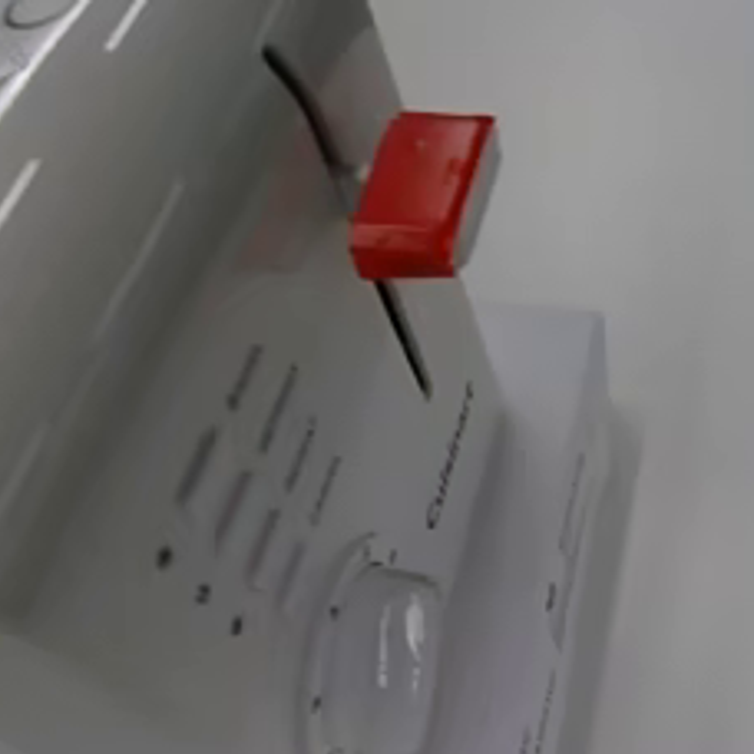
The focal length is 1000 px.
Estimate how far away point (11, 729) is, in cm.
12.7
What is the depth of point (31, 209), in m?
0.14
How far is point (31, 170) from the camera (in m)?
0.14
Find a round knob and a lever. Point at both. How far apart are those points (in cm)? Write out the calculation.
Round knob: pixel (378, 653), depth ≈ 21.6 cm
Lever: pixel (421, 193), depth ≈ 17.6 cm
Difference across the image ≈ 9.1 cm
Depth difference = 21.6 - 17.6 = 4.0 cm
Total distance = √(difference across the image² + depth difference²) = √(9.1² + 4.0²) = 9.9 cm
